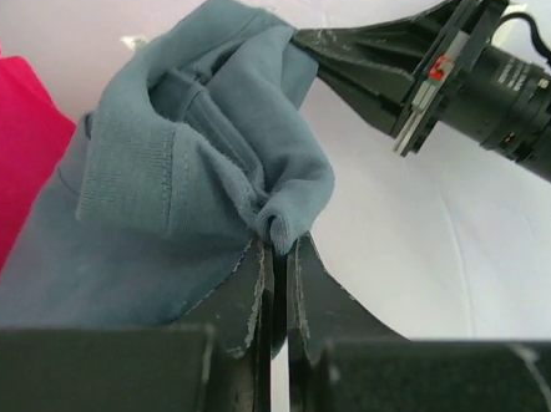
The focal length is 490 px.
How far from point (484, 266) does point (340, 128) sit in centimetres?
17.2

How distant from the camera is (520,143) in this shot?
283mm

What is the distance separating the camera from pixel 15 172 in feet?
1.008

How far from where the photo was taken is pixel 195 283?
163mm

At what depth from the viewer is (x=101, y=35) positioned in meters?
0.458

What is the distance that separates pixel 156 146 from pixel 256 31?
0.387 ft

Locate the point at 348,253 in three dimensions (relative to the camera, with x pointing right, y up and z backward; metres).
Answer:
(0.066, -0.042, -0.443)

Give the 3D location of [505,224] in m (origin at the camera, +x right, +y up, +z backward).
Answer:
(0.195, -0.016, -0.408)

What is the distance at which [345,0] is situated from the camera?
395mm

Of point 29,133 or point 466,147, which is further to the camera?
point 466,147

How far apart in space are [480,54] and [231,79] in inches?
6.14

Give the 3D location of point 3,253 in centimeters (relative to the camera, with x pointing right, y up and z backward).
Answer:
(-14.9, -2.6, -27.1)

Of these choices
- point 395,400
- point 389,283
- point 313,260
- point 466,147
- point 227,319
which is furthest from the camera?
point 389,283

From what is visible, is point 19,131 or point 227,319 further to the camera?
point 19,131

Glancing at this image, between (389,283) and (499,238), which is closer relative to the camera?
(499,238)

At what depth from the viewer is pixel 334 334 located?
7.5 centimetres

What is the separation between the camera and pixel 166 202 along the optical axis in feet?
0.533

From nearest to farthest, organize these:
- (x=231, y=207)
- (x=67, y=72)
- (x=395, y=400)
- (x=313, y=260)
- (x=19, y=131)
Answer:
1. (x=395, y=400)
2. (x=313, y=260)
3. (x=231, y=207)
4. (x=19, y=131)
5. (x=67, y=72)

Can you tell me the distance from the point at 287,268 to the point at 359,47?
0.218 m

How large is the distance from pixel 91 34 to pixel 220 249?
1.247 ft

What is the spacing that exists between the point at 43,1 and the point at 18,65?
0.116m

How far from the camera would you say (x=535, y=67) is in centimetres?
27.6

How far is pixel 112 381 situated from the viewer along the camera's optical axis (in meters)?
0.033
